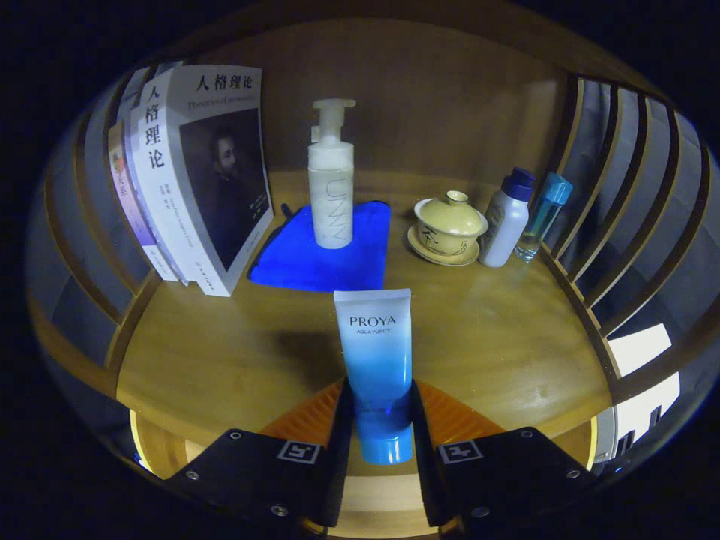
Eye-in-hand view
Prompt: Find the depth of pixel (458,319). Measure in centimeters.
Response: The camera is 21.8 cm from pixel (458,319).

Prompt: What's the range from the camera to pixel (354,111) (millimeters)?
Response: Depth: 234 mm.

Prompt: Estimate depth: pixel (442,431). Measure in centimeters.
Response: Maybe 7.3 cm.

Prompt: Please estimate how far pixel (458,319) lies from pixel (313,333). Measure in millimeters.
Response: roughly 136 mm

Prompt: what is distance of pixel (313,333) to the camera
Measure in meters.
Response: I'd say 0.204 m.

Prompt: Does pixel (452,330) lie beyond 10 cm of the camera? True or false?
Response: True.

